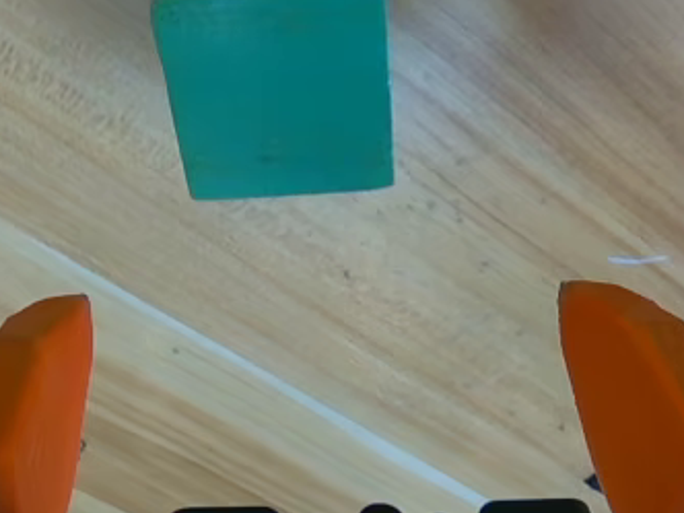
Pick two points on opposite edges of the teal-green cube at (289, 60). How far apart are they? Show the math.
True span ≈ 3.9 cm
Edge pixels: (162, 69), (386, 54)
Span in pixels = √((386 − 162)² + (69 − 54)²) = 225 px
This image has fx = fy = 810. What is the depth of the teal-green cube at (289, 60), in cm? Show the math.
Distance from the camera = focal length × true span ÷ span in pixels = 810 × 3.9 ÷ 225 = 14.0 cm
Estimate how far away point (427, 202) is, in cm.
20.4
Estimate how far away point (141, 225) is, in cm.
21.5
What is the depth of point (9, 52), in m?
0.188
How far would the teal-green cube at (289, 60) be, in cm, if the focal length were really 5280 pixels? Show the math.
Distance from the camera = focal length × true span ÷ span in pixels = 5280 × 3.9 ÷ 225 = 91.5 cm
